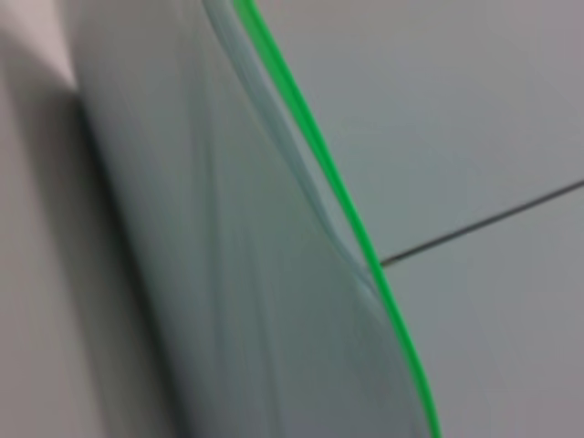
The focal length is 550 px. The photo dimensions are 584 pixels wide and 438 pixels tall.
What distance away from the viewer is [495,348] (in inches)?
16.35

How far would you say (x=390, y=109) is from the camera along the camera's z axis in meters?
0.425

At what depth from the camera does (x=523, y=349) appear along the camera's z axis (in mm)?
417

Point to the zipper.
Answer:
(366, 247)

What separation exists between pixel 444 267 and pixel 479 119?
11.7 centimetres

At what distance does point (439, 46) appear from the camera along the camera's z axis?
43.0cm

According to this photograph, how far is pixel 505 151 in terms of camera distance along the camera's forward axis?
425mm

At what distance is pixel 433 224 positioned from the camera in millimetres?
417

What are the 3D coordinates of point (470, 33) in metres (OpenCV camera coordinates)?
(0.133, -0.144, 0.430)

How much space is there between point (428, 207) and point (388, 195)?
0.104 feet

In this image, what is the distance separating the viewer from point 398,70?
427mm

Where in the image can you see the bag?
(227, 274)

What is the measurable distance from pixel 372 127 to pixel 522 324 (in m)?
0.186

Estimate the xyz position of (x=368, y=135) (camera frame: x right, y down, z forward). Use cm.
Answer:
(5.3, -6.5, 42.1)

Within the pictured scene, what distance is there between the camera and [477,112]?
427 mm

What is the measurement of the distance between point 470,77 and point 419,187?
95mm
